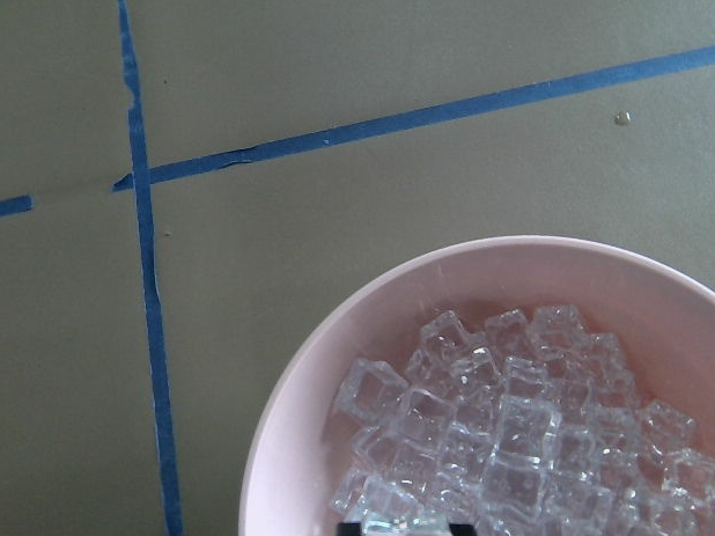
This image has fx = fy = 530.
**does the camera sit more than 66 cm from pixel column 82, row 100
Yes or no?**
No.

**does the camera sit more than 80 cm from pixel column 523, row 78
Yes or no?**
No.

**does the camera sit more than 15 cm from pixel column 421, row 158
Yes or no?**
Yes.

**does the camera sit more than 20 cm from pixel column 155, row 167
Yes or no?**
Yes.

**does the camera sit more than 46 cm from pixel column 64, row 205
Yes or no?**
No.

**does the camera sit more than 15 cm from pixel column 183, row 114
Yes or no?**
Yes.

